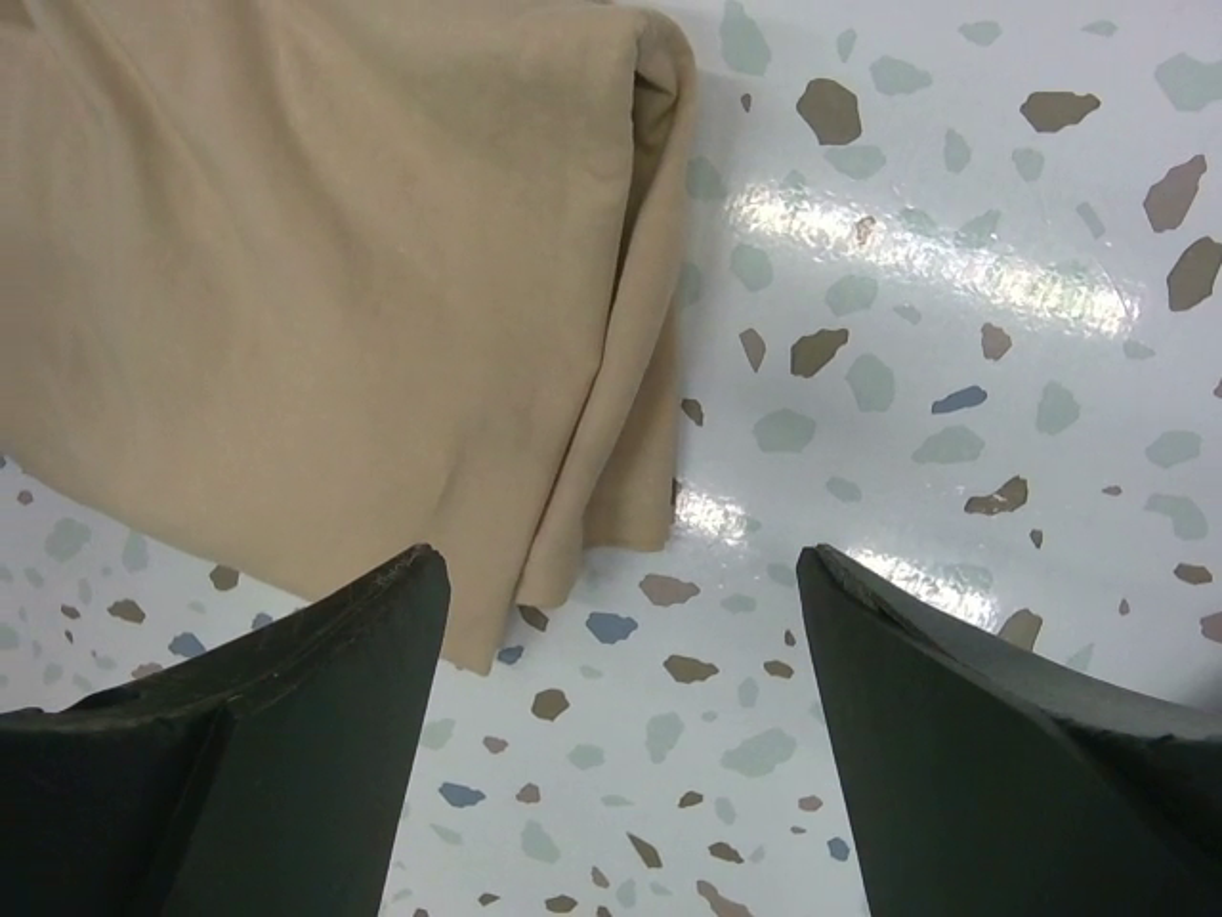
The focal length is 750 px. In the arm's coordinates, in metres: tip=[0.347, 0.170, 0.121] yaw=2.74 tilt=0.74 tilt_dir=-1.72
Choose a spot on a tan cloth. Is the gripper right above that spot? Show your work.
Tan cloth: at (340, 253)
Going straight down, the gripper lands at: (694, 471)
Error right in the picture ≈ -0.113 m
Error up in the picture ≈ 0.072 m
Picture right, in the arm's axes = (cos(yaw), sin(yaw)) = (cos(2.74), sin(2.74)) = (-0.920, 0.391)
Picture up, in the arm's axes = (-sin(yaw), cos(yaw)) = (-0.391, -0.920)
Move = error right × picture right + error up × picture up = -0.113 × (-0.920, 0.391) + 0.072 × (-0.391, -0.920) = (0.076, -0.110) m
New position = tip + move = (0.347, 0.170) + (0.076, -0.110) = (0.423, 0.060) m
Length of the move = √(0.076² + (-0.110)²) = 0.134 m
Lined up (within 0.02 m)? 0.134 ≥ 0.02, so no
